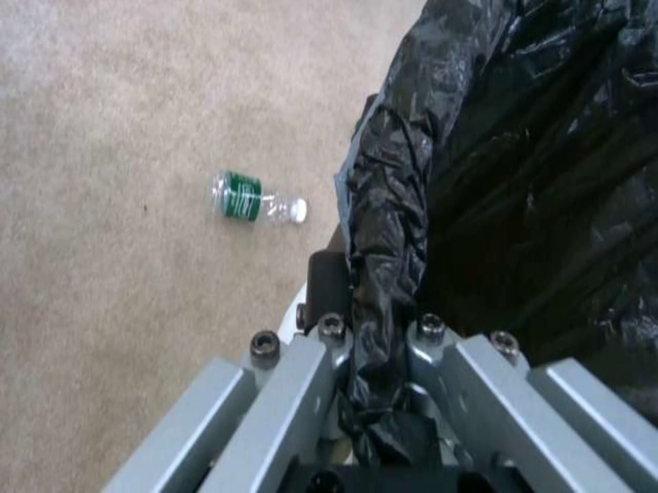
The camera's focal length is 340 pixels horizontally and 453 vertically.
Quick sanity check: pixel [637, 176] more than 400 mm out from the camera? Reply YES or NO.
NO
Quick sanity check: pixel [557, 285] more than 250 mm out from the camera? Reply YES or NO.
NO
Quick sanity check: pixel [408, 98] more than 50 mm out from the camera? Reply YES or NO.
YES
Quick sanity check: pixel [77, 268] more than 700 mm out from the camera? Reply YES or NO.
NO
Quick sanity check: pixel [635, 237] more than 300 mm out from the camera? Reply YES or NO.
NO
Quick sanity check: pixel [542, 270] more than 90 mm out from the camera? Reply YES or NO.
YES
please estimate depth for pixel [195, 281]
approx. 507 mm
